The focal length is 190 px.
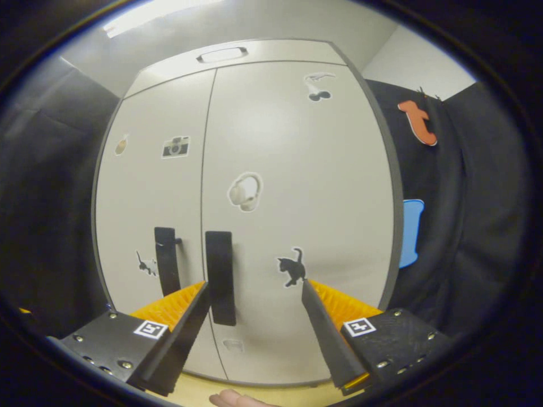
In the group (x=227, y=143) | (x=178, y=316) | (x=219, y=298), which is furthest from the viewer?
(x=227, y=143)

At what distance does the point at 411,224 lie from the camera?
22.28 inches

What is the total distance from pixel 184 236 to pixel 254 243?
0.100 m

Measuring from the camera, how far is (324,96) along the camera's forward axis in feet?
0.747

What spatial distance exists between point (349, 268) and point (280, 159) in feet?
0.610

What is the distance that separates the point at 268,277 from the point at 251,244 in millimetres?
55

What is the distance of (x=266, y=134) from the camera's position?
22.9 cm

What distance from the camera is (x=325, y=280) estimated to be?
0.696ft

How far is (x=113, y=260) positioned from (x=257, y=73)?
47.6 centimetres

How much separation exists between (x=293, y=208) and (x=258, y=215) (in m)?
0.045

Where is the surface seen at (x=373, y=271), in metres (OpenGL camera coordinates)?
(0.144, -0.105, -0.208)

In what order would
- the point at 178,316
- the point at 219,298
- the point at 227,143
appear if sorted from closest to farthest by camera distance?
1. the point at 178,316
2. the point at 219,298
3. the point at 227,143

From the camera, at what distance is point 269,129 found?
0.754 ft

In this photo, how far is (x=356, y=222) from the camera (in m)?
0.213

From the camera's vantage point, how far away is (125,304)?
0.750 ft

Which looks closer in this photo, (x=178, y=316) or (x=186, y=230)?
(x=178, y=316)

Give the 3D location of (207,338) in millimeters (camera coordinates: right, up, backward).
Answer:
(-107, -275, -224)

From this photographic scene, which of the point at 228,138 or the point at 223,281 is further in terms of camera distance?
the point at 228,138

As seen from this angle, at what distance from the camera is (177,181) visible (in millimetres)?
234

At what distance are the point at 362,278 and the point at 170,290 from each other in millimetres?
263

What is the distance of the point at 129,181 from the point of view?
23.9cm

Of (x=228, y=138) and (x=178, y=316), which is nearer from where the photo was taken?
(x=178, y=316)

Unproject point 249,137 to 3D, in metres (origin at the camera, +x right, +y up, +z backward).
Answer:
(-0.029, 0.102, -0.231)
